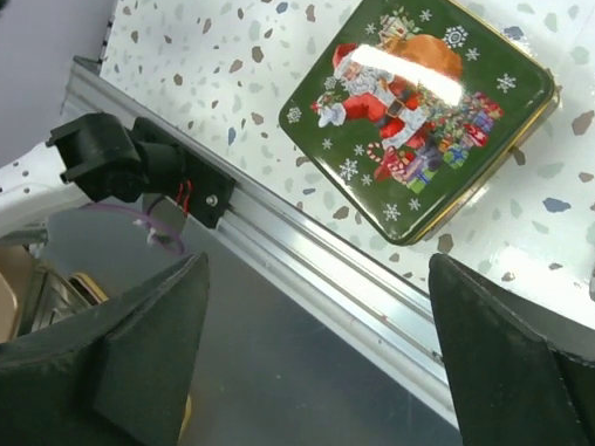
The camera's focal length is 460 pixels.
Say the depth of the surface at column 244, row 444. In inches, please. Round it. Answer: 22 inches.
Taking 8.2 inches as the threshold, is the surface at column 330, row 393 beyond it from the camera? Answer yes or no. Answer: Yes.
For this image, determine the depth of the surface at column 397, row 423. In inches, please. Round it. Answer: 17 inches.
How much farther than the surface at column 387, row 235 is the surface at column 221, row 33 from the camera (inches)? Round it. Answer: 7 inches.
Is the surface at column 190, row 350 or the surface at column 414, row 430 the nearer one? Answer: The surface at column 190, row 350.
